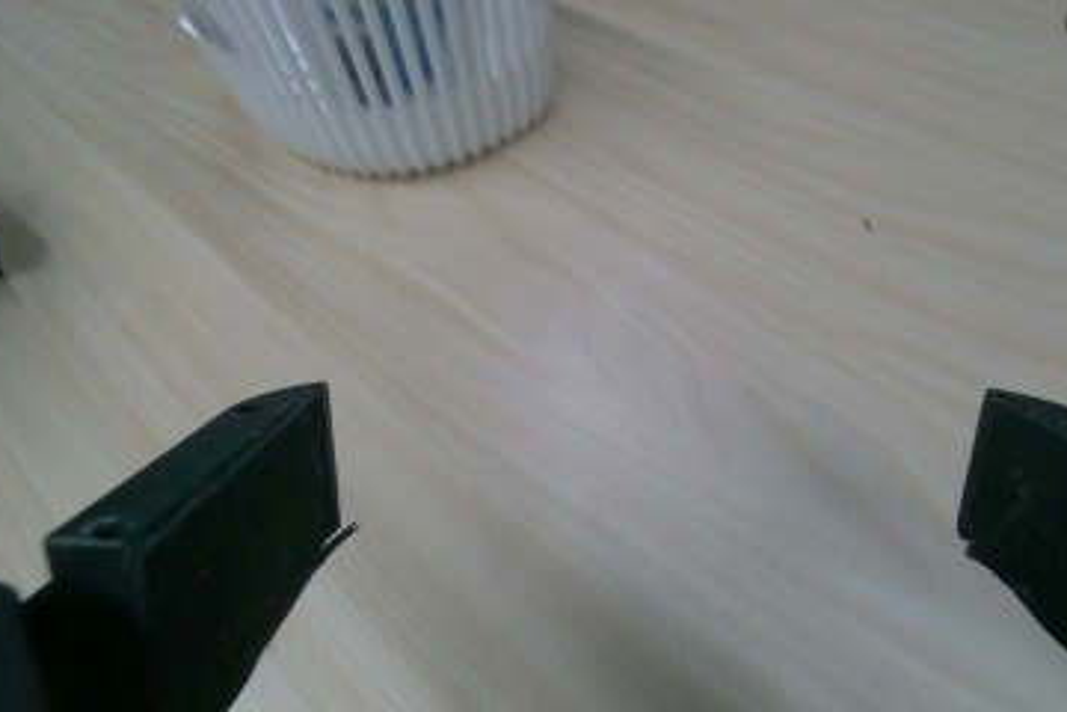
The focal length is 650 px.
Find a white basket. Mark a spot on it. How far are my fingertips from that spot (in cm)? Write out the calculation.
Where the fingertips would meet: at (633, 393), depth ≈ 11.2 cm
White basket: at (389, 84), depth ≈ 21.3 cm
Ahead = object depth - fingertip depth = 21.3 - 11.2 = 10.1 cm
Right of the fingertips ≈ -7.3 cm
Down from the fingertips ≈ -9.7 cm
Distance = √(ahead² + right² + down²) = √(10.1² + (-7.3)² + (-9.7)²) = 15.8 cm
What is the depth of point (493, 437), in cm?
18.2
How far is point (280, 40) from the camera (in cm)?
20.1
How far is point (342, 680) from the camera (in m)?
0.148
